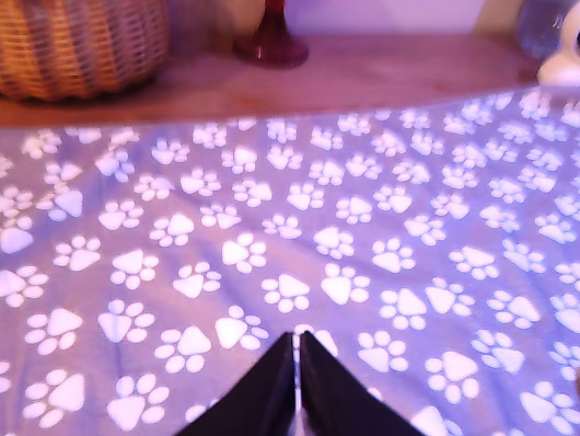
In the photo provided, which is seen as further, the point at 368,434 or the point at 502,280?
the point at 502,280

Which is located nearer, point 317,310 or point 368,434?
point 368,434

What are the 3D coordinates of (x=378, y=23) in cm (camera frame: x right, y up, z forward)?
(11.8, 26.2, 68.5)

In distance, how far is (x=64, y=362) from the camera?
0.276 metres

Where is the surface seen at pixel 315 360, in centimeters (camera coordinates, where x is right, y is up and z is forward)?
(0.6, -3.1, 10.7)

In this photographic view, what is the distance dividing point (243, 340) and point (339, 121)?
0.918 feet

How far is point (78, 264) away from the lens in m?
0.329

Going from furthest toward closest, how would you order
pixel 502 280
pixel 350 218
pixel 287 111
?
pixel 287 111 > pixel 350 218 > pixel 502 280

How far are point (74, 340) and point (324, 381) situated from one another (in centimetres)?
23.6

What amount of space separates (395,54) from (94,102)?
1.227 feet

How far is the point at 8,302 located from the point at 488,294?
0.317m

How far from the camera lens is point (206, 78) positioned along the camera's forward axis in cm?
54.7

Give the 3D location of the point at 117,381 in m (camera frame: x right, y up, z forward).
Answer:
(-0.096, -0.091, 0.270)

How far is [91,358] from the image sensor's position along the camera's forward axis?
279 millimetres

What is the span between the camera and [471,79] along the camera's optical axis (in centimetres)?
61.1

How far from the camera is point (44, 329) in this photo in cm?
29.0

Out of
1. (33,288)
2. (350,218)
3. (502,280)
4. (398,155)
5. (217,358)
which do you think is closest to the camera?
(217,358)

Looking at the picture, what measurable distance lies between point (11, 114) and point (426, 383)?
0.421 meters

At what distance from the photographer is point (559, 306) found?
13.75 inches

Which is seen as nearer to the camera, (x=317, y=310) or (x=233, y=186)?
(x=317, y=310)

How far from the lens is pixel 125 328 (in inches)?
11.66

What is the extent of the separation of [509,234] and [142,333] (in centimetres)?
28.9

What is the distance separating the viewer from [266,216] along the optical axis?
1.265 ft
